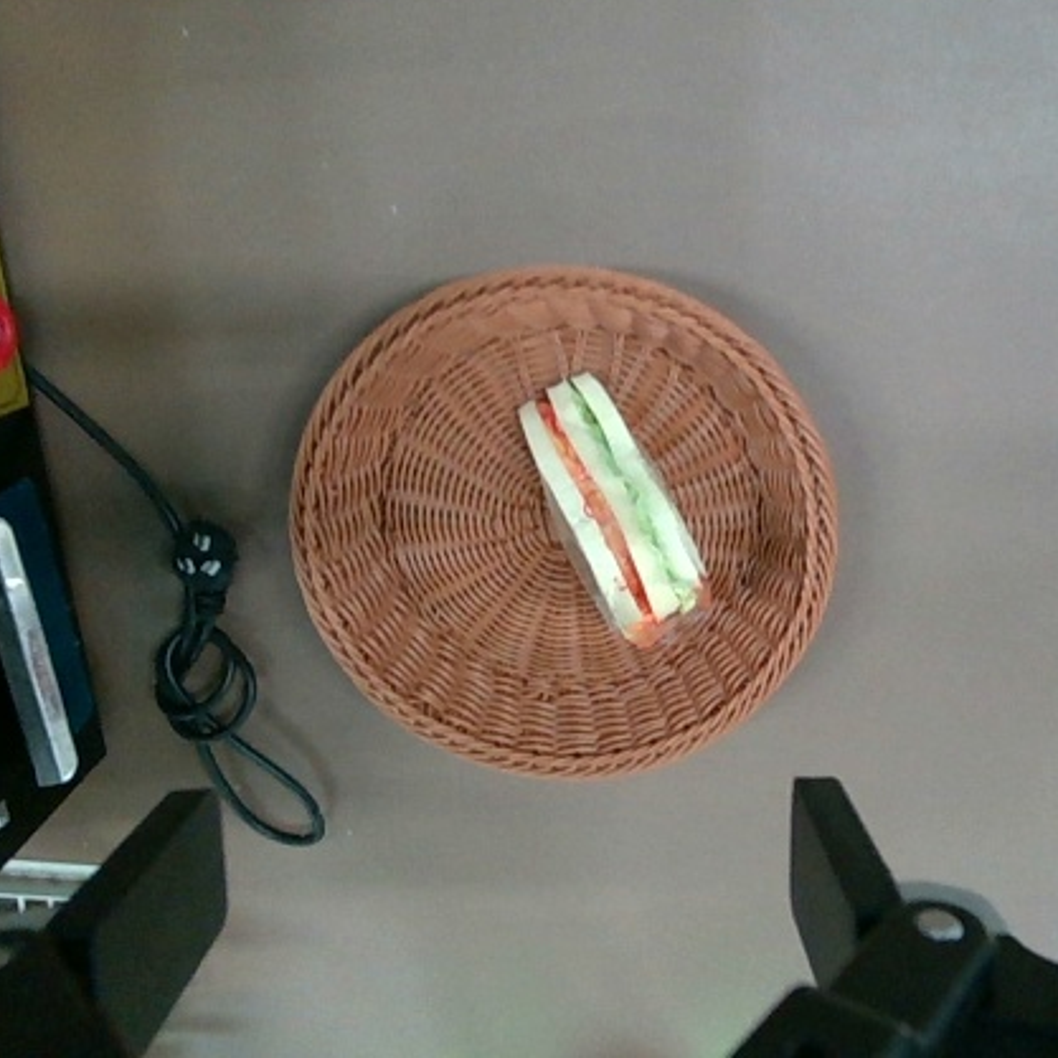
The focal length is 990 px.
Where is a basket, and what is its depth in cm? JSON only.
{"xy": [399, 605], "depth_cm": 57.5}
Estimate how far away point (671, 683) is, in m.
0.581
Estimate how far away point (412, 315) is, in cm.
49.8
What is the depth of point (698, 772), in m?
0.632
